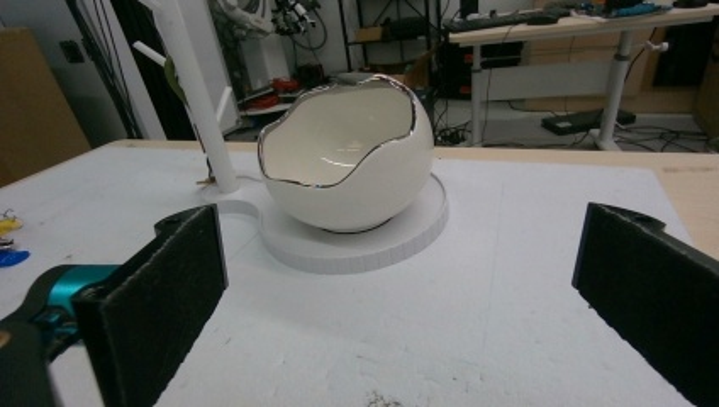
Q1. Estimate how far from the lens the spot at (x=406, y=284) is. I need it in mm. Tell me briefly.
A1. The z-distance from the camera to the spot at (x=406, y=284) is 254mm.

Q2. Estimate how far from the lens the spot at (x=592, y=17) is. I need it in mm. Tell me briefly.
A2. The z-distance from the camera to the spot at (x=592, y=17) is 1244mm.

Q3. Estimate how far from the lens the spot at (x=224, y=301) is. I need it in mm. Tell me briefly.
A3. The z-distance from the camera to the spot at (x=224, y=301) is 262mm.

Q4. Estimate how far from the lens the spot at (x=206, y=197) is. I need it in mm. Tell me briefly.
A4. The z-distance from the camera to the spot at (x=206, y=197) is 387mm.

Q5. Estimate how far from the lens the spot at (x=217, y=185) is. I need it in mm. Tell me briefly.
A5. The z-distance from the camera to the spot at (x=217, y=185) is 382mm.

